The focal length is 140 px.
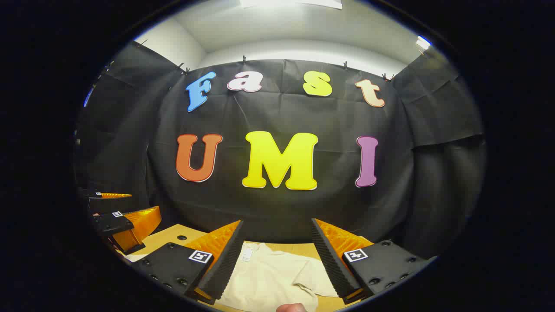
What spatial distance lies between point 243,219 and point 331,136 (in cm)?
64.8

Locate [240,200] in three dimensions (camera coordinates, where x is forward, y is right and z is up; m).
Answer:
(0.629, -0.183, -0.222)

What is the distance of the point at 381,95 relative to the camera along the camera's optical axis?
72.5cm

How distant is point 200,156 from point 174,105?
1.710 ft

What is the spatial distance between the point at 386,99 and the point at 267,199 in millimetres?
1149

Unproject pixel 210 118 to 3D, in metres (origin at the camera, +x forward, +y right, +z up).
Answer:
(0.698, -0.392, 0.267)

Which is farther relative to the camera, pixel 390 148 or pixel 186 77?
pixel 186 77

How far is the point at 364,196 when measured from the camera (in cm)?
62.1

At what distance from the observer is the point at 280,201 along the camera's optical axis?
2.043 ft

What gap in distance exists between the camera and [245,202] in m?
0.626

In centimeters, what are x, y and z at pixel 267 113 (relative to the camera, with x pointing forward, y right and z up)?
(70.6, -5.7, 28.3)

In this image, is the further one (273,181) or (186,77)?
(186,77)

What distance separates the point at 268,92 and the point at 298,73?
0.284 metres

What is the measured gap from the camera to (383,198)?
613 millimetres

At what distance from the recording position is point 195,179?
645 mm

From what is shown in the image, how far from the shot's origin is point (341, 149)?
660 mm

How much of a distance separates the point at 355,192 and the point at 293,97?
68.6 cm

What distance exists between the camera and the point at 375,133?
2.214ft

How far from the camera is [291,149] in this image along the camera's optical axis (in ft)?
2.164

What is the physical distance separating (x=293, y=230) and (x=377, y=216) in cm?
50.2
